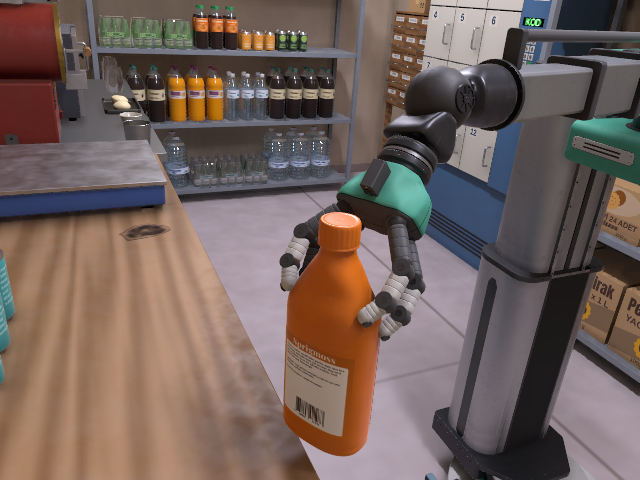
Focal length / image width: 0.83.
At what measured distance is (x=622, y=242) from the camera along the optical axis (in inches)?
81.87

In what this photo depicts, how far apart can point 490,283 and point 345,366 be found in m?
1.013

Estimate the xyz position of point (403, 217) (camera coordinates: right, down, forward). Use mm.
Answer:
(79, -21, 507)

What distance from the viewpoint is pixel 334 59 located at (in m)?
4.043

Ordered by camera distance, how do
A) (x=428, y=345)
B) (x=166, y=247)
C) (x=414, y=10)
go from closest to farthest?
(x=166, y=247) → (x=428, y=345) → (x=414, y=10)

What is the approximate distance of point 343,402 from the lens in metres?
0.524

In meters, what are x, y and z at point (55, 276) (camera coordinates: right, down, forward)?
(-0.455, 0.063, 0.920)

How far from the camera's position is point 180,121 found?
3.450m

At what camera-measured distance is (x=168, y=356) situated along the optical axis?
741mm

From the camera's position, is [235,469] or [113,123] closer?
[235,469]

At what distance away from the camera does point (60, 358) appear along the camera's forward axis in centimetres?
72.2

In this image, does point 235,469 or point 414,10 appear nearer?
point 235,469

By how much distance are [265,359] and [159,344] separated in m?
1.436

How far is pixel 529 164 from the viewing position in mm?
1284

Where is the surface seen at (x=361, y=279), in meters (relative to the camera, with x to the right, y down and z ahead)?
(0.038, 0.037, 0.496)

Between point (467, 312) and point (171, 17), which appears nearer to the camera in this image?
point (467, 312)

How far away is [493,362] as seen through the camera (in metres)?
1.455

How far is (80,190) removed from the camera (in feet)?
3.721

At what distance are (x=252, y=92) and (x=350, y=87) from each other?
1.003m

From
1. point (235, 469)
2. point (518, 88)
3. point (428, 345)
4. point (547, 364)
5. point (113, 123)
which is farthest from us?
point (428, 345)

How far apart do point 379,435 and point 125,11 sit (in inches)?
119.44

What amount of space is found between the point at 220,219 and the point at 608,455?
96.74 inches

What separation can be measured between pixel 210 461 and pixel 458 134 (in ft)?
8.825
